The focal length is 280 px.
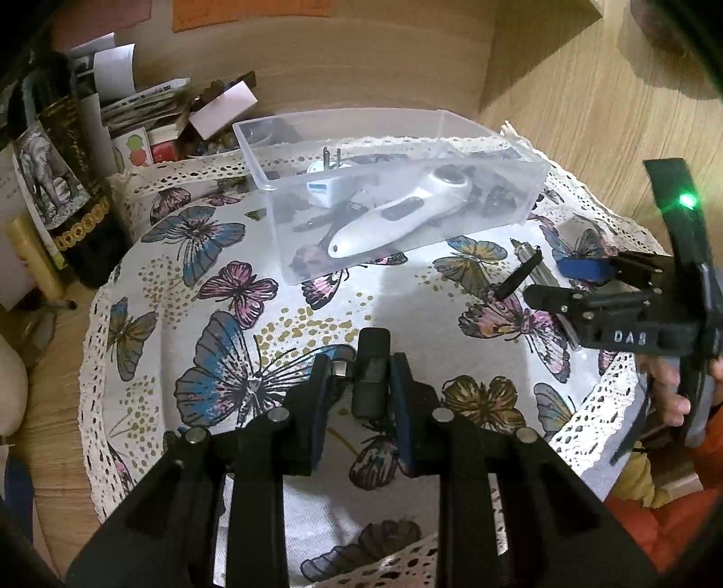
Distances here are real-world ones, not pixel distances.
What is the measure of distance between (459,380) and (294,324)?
0.316 feet

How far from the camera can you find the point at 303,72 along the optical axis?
281 mm

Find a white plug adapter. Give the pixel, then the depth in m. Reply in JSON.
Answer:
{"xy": [323, 181], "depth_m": 0.126}

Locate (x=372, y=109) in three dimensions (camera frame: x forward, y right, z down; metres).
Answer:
(0.252, 0.011, -0.197)

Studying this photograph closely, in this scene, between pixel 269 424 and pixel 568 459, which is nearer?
pixel 269 424

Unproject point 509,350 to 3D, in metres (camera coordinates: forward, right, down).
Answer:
(0.152, 0.092, 0.035)

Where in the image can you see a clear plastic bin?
[497,200]

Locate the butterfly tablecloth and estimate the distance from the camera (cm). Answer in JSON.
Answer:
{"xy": [225, 325], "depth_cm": 14.7}

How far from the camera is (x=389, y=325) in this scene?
15.8cm

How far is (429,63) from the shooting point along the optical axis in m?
0.332

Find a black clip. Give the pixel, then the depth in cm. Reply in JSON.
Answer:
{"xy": [527, 267], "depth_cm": 19.4}

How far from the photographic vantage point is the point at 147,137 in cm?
17.1

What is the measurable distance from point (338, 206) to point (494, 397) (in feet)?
0.438

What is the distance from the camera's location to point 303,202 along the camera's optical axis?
0.131 m

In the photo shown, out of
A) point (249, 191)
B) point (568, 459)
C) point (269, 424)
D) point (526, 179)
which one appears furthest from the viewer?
point (249, 191)

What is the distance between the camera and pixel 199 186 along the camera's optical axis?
226mm

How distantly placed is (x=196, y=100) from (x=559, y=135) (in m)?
0.512

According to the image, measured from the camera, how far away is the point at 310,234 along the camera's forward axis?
150mm

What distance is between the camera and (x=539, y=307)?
172mm

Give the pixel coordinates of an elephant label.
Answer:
(58, 181)

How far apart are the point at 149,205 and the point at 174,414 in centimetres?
21.1
